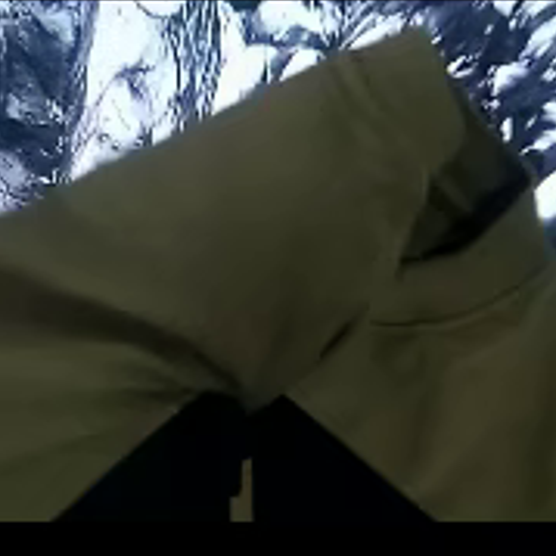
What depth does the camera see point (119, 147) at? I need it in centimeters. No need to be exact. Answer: 30 centimeters.
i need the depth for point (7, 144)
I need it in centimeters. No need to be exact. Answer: 30 centimeters.
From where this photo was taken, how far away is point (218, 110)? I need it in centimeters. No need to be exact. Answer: 28 centimeters.
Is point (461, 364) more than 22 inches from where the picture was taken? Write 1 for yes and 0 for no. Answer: 0
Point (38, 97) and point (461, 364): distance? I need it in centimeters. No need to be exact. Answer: 20 centimeters.
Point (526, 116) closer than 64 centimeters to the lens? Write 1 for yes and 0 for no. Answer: 1
